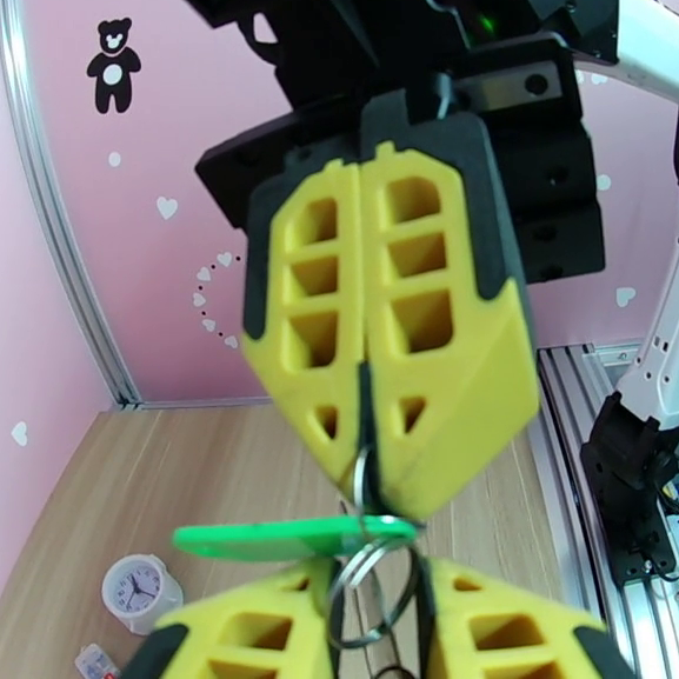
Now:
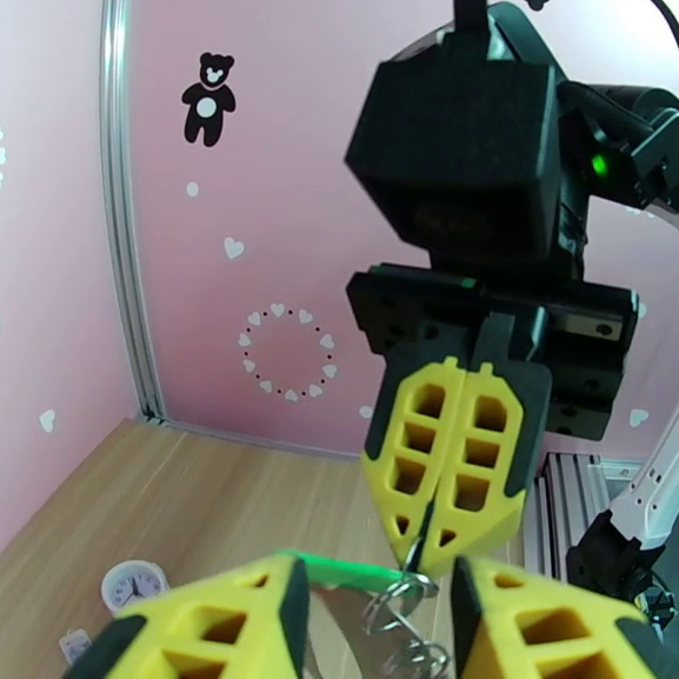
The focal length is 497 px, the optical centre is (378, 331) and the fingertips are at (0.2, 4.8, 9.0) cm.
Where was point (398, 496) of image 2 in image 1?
[309, 376]
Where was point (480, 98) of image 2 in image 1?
out of view
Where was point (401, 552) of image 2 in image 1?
[338, 468]
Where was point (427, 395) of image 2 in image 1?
[315, 221]
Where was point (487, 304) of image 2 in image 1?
[365, 96]
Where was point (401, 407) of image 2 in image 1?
[281, 249]
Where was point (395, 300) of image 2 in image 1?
[256, 154]
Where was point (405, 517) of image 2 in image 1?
[329, 406]
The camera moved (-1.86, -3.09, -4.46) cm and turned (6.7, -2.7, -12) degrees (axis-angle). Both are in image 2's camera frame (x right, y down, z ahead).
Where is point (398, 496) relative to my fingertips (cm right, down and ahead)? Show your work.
Match in image 1: (309, 376)
Lens distortion: small
With the camera's turn undone = (309, 376) rotated by (-6.7, 2.7, 12) degrees = (318, 421)
Disparity in x = 318 - 398 = -80 px
Pixels from centre = 318 - 378 = -60 px
Depth = (focal length · move right - pixels from centre · move ahead) / disparity = (497 · (-1.86) - (-60) · (-4.46)) / (-80) = (-924.42 - 267.6) / (-80) = -1192.02 / (-80) = 14.9 cm
Right of the camera ≈ 0.6 cm
Down from the camera ≈ 5.1 cm
Offset = (right, down, depth) - fingertips = (0.6, 5.1, 14.9) - (0.2, 4.8, 9.0) = (0.4, 0.3, 5.9) cm
If I closed now, would that point be between the fingertips? no
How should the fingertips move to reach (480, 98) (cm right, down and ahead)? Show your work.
Match in image 1: out of view, so can't triangulate
Estimated depth ≈ 8.9 cm
Right of the camera ≈ 2.0 cm
Down from the camera ≈ -4.7 cm
Offset = (right, down, depth) - fingertips = (2.0, -4.7, 8.9) - (0.2, 4.8, 9.0) = (1.8, -9.5, -0.1) cm
If I closed now, would that point be between the fingertips? no
